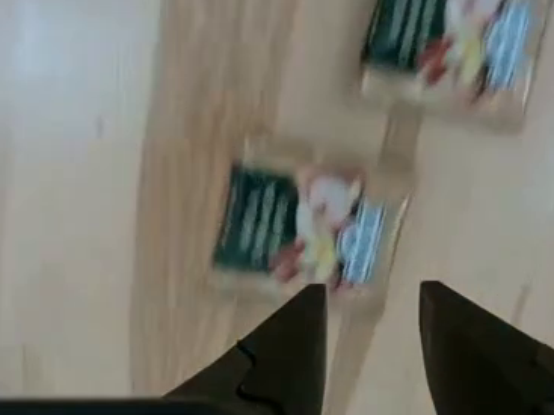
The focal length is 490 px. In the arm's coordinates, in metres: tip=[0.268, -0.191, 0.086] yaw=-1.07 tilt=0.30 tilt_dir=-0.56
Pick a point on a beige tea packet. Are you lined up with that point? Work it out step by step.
Beige tea packet: pixel (452, 52)
Spot straight below the gripper: (300, 225)
Gap right in the picture ≈ 0.061 m
Gap up in the picture ≈ 0.067 m
Picture right, in the arm's axes = (cos(yaw), sin(yaw)) = (cos(-1.07), sin(-1.07)) = (0.480, -0.877)
Picture up, in the arm's axes = (-sin(yaw), cos(yaw)) = (0.877, 0.480)
Move = gap right · picture right + gap up · picture up = 0.061 · (0.480, -0.877) + 0.067 · (0.877, 0.480) = (0.088, -0.021) m
New position = tip + move = (0.268, -0.191) + (0.088, -0.021) = (0.356, -0.212) m
Distance to move = √(0.088² + (-0.021)²) = 0.090 m
Lined up (within 0.02 m)? 0.090 ≥ 0.02, so no
